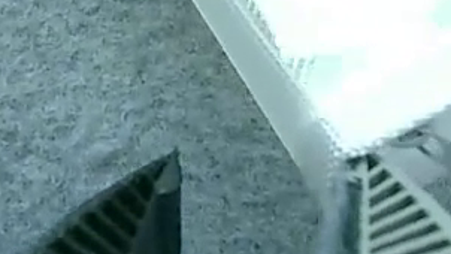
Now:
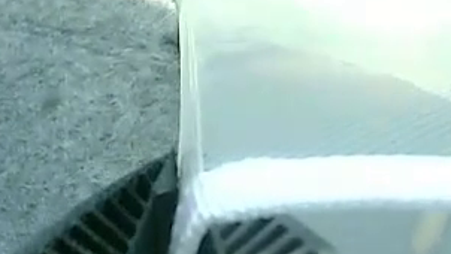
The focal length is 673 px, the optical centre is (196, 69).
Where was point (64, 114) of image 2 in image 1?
out of view
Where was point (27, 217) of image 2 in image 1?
out of view
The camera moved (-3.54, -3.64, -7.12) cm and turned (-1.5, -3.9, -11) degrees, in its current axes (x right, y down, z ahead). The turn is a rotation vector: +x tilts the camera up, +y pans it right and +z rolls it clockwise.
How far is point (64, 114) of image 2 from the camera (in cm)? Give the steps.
In image 1: out of view, so can't triangulate
Depth by eye ≈ 29.5 cm
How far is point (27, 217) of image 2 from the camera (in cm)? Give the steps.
In image 1: out of view, so can't triangulate
Depth by eye ≈ 27.7 cm
